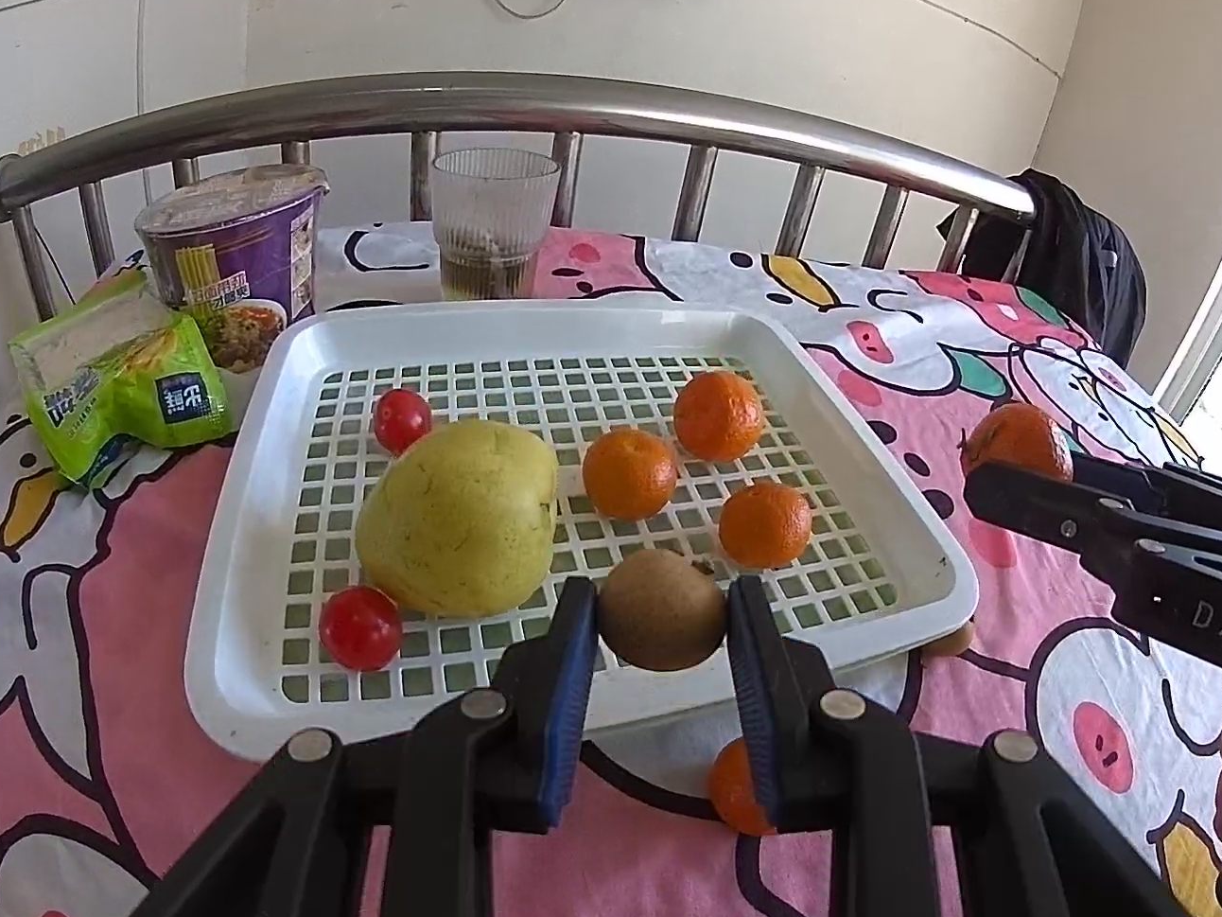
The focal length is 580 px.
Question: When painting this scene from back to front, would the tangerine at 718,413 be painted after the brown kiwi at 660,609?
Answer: no

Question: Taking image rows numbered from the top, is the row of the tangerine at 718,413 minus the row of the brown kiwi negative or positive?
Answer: negative

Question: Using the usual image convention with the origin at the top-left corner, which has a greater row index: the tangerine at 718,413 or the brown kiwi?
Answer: the brown kiwi

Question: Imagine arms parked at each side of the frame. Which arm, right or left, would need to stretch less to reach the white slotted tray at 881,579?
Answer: right

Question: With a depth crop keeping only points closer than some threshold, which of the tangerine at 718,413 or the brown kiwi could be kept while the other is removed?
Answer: the brown kiwi

